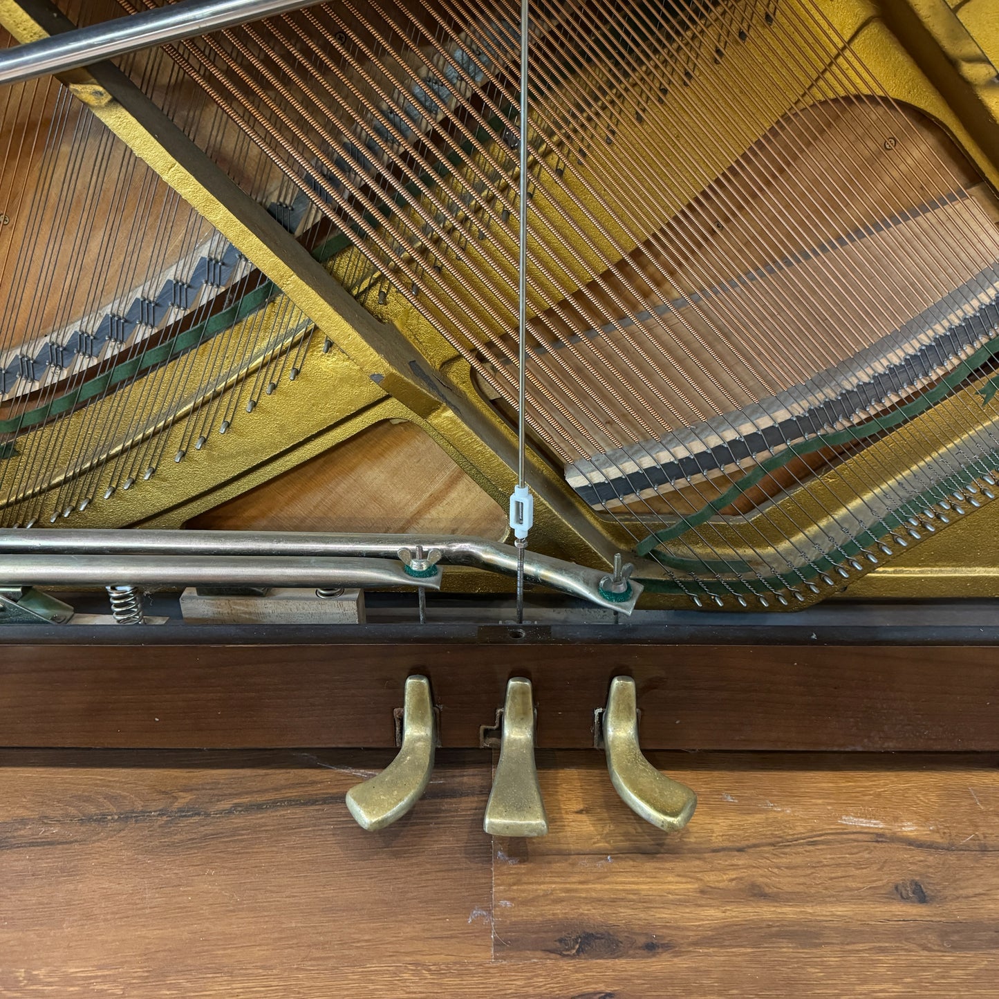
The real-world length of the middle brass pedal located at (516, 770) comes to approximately 11.7 centimeters.
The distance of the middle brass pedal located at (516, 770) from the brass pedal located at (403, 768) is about 8.6 centimeters.
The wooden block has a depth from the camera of 118.8 centimeters.
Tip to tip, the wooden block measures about 15.4 centimeters.
